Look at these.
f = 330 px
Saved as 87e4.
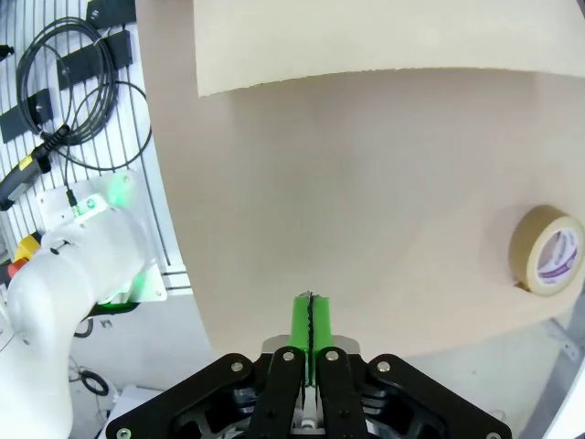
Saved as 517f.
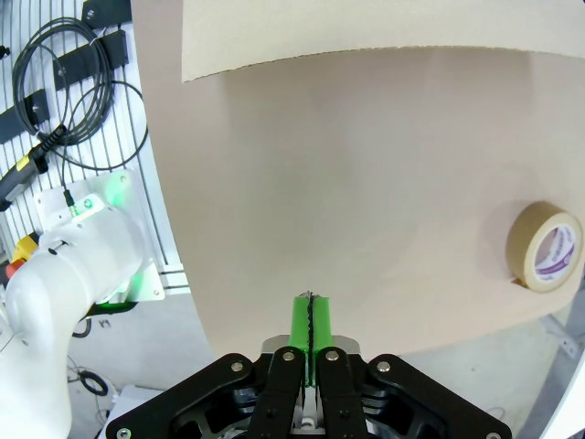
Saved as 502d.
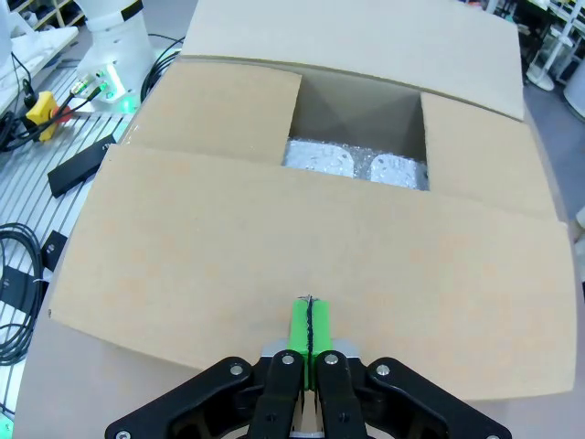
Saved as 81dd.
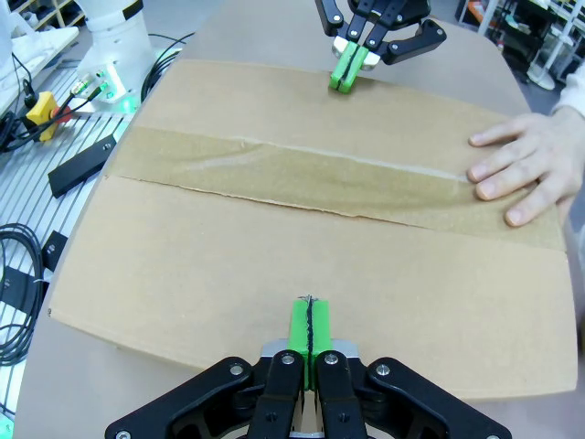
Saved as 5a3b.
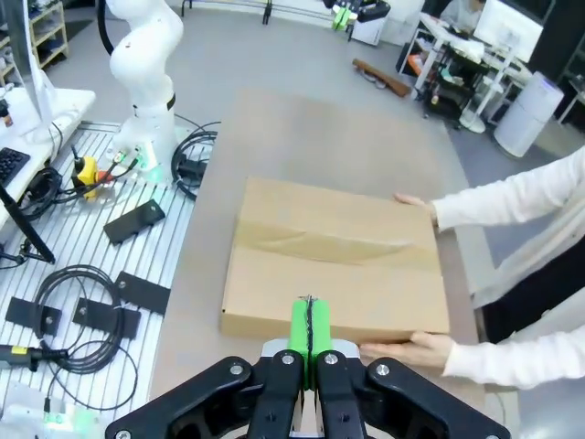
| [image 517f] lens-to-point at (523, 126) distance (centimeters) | 32 |
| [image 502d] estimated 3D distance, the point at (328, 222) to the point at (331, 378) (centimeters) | 9 |
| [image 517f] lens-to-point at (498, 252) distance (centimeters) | 38 |
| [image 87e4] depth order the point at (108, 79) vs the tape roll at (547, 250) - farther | point at (108, 79) |
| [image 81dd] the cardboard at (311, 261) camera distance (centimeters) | 17 |
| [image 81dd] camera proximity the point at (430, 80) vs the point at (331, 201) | point at (331, 201) |
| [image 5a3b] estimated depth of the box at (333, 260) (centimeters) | 50 |
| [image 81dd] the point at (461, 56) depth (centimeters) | 50 |
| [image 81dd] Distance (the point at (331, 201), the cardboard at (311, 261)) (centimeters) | 4 |
